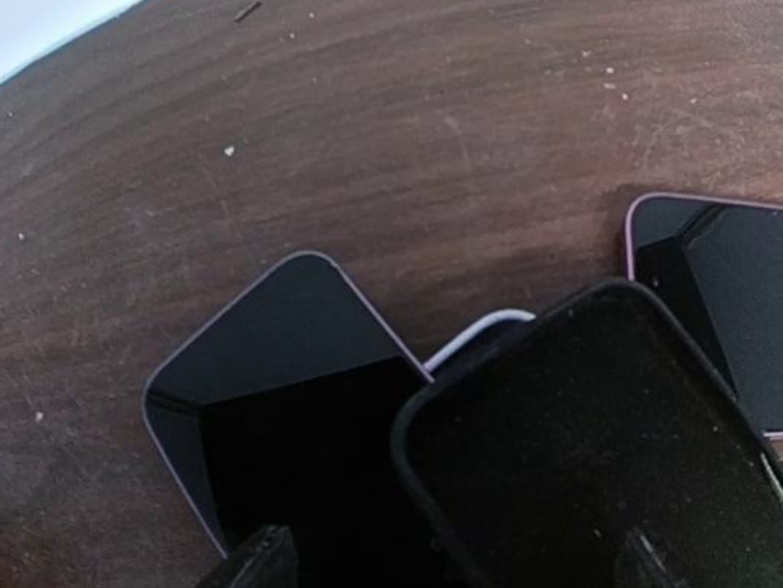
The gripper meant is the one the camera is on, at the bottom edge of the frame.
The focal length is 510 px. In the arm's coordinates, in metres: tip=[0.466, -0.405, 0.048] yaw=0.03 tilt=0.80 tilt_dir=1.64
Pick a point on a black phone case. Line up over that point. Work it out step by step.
Black phone case: at (592, 476)
Going straight down, the gripper lands at: (457, 559)
Gap right in the image ≈ 0.030 m
Gap up in the image ≈ 0.017 m
Image right, in the arm's axes = (cos(yaw), sin(yaw)) = (cos(0.03), sin(0.03)) = (1.000, 0.030)
Image up, in the arm's axes = (-sin(yaw), cos(yaw)) = (-0.030, 1.000)
Move = gap right × image right + gap up × image up = 0.030 × (1.000, 0.030) + 0.017 × (-0.030, 1.000) = (0.029, 0.018) m
New position = tip + move = (0.466, -0.405) + (0.029, 0.018) = (0.495, -0.387) m
Distance to move = √(0.029² + 0.018²) = 0.034 m
Lined up before moving (within 0.02 m)? 0.034 ≥ 0.02, so no
